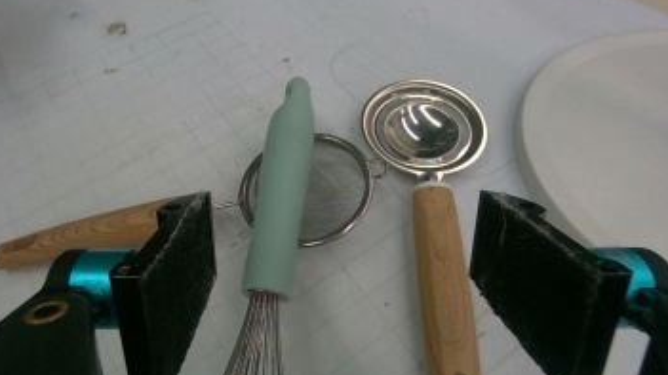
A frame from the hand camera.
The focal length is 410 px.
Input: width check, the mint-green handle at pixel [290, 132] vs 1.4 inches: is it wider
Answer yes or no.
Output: No
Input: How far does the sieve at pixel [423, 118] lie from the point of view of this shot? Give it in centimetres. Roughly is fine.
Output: Roughly 24 centimetres
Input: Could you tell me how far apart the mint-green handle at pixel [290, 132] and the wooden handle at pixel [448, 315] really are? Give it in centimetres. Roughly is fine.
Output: Roughly 11 centimetres
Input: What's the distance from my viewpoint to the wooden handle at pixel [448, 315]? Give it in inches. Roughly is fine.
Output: Roughly 7 inches
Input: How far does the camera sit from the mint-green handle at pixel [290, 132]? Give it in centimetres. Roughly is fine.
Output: Roughly 20 centimetres
